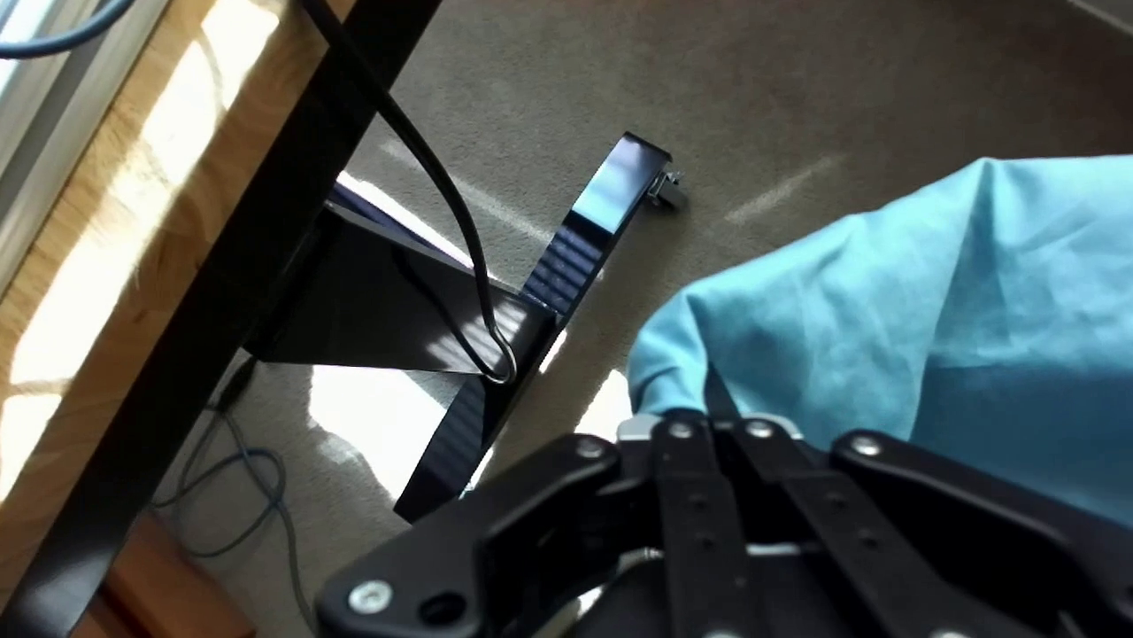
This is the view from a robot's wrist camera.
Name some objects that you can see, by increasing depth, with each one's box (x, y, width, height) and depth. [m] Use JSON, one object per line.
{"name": "black cable", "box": [0, 0, 134, 59], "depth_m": 0.218}
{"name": "black metal stand", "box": [247, 134, 427, 387], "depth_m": 0.440}

